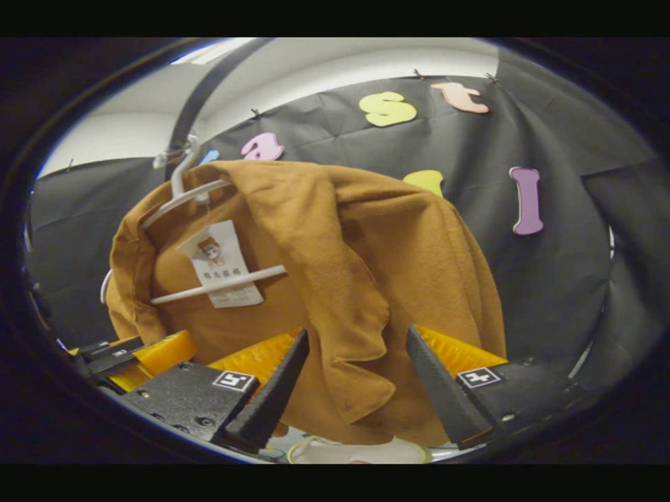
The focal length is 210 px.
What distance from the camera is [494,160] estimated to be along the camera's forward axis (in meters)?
0.478

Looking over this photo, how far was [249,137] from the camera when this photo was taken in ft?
2.352

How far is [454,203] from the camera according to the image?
1.929 ft

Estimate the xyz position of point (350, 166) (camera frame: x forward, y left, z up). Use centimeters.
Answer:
(66.9, -4.8, 32.9)

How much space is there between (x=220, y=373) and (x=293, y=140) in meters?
0.850

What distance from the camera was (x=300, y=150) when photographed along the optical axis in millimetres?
709

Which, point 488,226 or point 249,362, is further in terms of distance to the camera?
point 488,226

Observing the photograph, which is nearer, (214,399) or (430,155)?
(214,399)

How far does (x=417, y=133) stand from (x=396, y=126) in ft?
0.259

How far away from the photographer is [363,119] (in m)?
0.603

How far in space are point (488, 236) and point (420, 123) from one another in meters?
0.501

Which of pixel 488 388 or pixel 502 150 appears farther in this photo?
pixel 502 150

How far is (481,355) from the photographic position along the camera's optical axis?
7.7 centimetres

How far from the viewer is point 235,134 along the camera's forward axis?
0.725m

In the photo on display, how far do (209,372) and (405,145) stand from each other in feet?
2.476

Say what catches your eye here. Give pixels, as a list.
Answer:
- rail (190, 112)

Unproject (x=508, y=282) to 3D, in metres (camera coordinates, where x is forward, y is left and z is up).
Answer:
(0.569, -0.642, -0.118)

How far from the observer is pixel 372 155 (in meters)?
0.633
